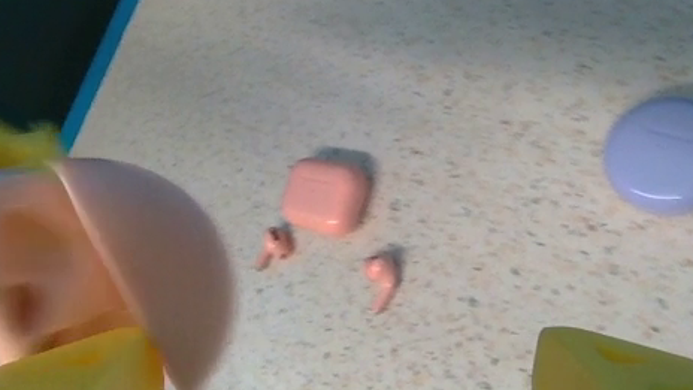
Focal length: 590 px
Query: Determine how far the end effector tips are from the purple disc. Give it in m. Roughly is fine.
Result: 0.19 meters
